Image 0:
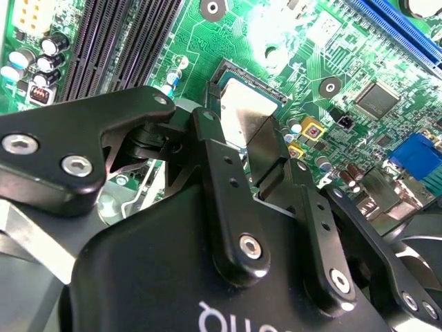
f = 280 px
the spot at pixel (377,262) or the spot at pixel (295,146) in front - The spot at pixel (377,262)
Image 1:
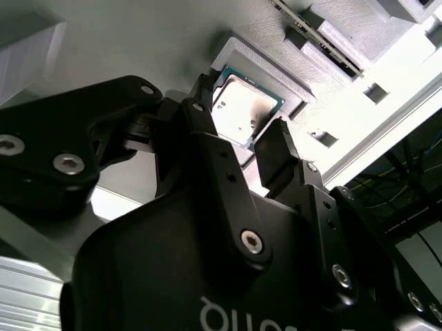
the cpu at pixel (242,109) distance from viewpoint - 14.7 centimeters
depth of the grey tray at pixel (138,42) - 13.6 centimeters
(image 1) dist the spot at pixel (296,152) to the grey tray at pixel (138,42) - 9.6 centimeters
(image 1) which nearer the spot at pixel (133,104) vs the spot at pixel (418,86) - The spot at pixel (133,104)
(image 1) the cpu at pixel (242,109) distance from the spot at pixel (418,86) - 11.1 centimeters
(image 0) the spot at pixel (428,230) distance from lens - 13.4 centimeters
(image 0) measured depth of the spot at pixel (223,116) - 15.4 centimeters
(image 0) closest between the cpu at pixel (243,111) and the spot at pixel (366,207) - The cpu at pixel (243,111)
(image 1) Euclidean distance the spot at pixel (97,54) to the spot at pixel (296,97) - 10.7 centimeters
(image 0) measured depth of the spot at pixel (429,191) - 16.2 centimeters
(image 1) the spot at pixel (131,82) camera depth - 10.7 centimeters
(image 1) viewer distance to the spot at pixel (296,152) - 13.6 centimeters
